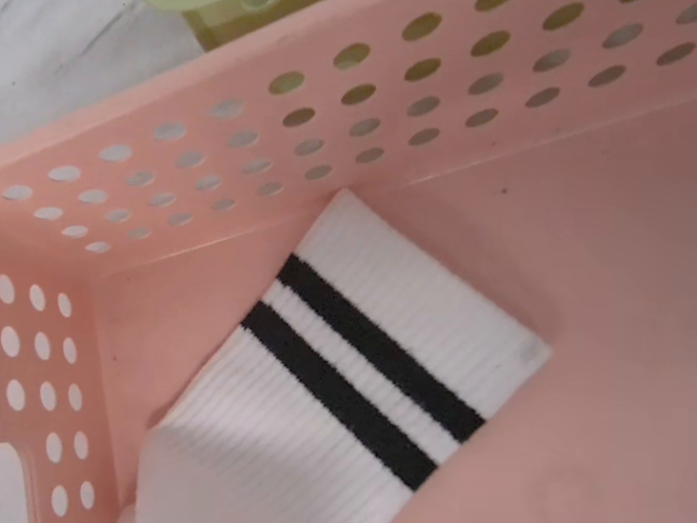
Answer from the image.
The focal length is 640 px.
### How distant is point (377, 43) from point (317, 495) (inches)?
5 inches

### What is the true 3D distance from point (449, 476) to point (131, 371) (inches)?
4 inches

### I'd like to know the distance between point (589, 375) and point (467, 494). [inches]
2 inches

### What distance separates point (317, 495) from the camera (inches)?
8 inches

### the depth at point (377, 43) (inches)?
6 inches

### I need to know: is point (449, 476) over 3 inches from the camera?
Yes

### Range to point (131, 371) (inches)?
8 inches

